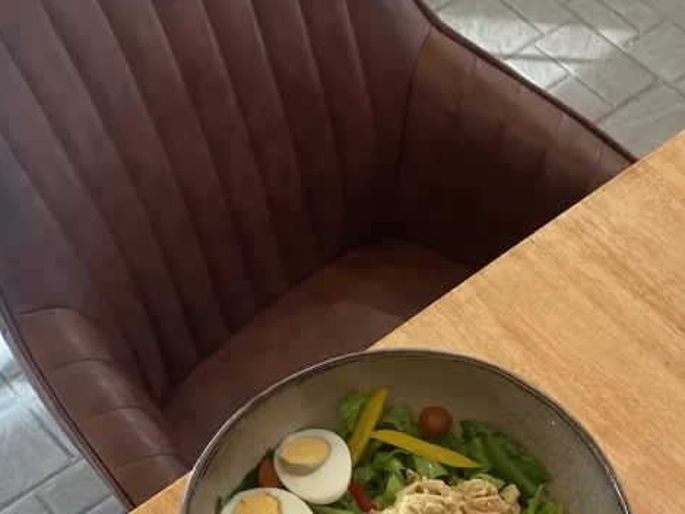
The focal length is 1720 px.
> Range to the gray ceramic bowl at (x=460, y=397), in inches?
Around 36.2 inches.
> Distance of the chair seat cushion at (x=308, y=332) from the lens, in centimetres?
I'd estimate 128.7 centimetres.
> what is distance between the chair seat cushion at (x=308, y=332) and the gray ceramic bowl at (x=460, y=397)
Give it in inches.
My estimate is 15.1 inches.
